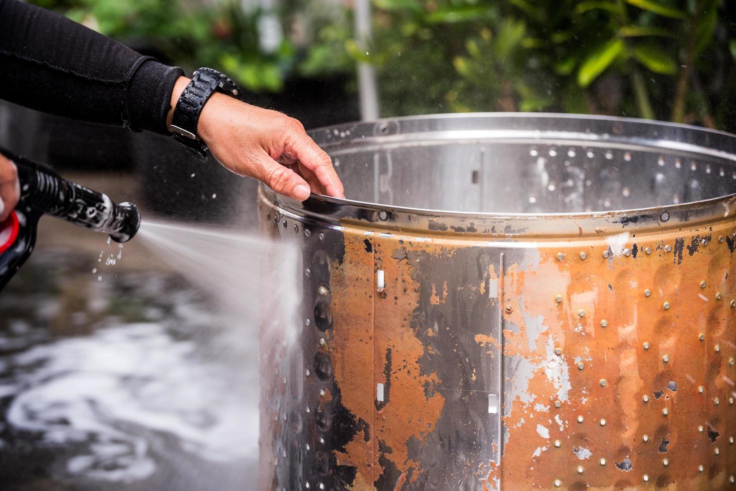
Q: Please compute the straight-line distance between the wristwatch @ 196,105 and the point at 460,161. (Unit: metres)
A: 0.378 m
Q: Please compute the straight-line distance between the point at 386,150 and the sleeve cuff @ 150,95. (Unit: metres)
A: 0.310 m
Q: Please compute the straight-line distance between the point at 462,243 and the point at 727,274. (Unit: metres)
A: 0.237 m
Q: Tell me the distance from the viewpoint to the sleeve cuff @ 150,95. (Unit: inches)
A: 41.5 in
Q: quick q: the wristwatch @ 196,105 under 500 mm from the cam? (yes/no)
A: no
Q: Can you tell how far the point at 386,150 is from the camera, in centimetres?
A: 126.2 cm
